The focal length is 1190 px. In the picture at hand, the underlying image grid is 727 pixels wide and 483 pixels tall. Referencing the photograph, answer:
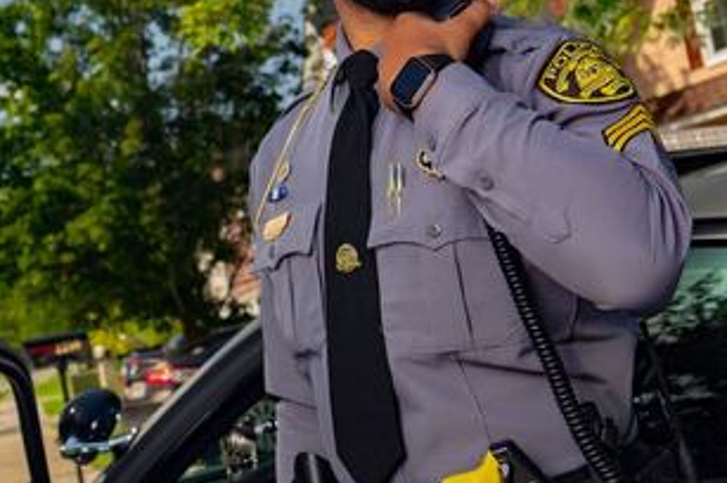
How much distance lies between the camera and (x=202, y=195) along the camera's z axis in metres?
18.4

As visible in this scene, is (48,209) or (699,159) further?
(48,209)

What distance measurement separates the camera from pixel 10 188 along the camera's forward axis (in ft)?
59.7

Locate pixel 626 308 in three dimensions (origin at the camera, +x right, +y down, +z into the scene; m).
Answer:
(0.28, 0.07, 1.29)

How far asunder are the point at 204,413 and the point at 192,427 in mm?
38

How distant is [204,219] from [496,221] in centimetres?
1737

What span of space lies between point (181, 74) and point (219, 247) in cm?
284

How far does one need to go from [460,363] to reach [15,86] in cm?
1768

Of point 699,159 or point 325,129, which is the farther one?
point 699,159

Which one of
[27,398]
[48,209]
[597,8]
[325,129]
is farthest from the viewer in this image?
[48,209]

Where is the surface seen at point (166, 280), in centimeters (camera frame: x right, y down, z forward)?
(-319, 64, 1908)

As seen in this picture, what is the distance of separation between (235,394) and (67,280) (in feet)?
54.7

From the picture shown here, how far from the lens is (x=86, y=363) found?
531 cm

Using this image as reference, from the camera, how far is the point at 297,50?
19.2 meters

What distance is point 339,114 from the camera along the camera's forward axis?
5.28 feet

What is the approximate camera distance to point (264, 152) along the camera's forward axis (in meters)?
1.91

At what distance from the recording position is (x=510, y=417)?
140cm

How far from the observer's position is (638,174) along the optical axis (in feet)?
4.22

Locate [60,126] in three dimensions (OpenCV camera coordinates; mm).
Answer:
(-4600, -1740, 17644)

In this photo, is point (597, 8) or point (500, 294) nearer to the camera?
point (500, 294)

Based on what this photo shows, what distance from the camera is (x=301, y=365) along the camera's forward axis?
170cm

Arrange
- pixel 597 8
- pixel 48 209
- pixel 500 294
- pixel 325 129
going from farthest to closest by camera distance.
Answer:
pixel 48 209
pixel 597 8
pixel 325 129
pixel 500 294

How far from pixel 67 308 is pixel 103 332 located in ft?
3.58
